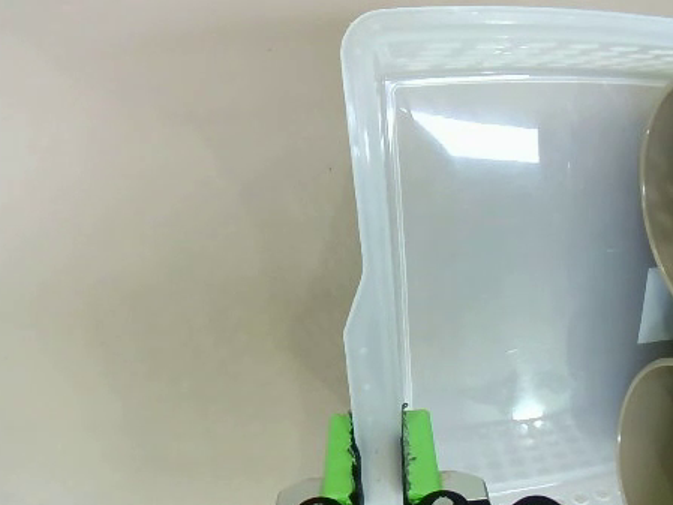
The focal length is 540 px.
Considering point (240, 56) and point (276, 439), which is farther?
point (276, 439)

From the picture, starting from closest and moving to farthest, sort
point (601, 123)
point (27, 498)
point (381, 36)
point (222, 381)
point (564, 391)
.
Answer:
point (381, 36)
point (601, 123)
point (564, 391)
point (222, 381)
point (27, 498)

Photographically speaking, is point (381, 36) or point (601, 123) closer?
point (381, 36)

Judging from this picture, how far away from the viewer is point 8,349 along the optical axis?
10.49 inches

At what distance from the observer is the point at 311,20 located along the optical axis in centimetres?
19.8

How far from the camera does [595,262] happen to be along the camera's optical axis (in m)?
0.203

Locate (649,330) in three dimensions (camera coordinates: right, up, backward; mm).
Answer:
(137, -33, -208)

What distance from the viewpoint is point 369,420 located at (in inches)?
5.32

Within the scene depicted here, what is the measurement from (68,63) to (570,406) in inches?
10.78

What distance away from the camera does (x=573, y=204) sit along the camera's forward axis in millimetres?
197

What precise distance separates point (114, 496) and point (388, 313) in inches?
10.02

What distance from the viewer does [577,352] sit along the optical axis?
215 millimetres

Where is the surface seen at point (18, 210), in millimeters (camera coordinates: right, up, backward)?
(-158, 23, -238)

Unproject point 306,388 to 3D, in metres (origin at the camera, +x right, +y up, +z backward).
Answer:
(-0.014, -0.064, -0.249)

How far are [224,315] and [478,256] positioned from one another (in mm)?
115

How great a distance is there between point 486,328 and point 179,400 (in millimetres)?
154

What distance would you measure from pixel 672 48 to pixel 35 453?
375 millimetres

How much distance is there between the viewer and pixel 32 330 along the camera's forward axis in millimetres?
259

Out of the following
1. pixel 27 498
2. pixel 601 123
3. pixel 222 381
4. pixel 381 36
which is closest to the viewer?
pixel 381 36

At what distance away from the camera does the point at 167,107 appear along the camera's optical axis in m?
0.215

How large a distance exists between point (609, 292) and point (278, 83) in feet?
0.524

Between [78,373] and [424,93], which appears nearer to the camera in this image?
[424,93]

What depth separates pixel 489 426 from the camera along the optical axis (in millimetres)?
230
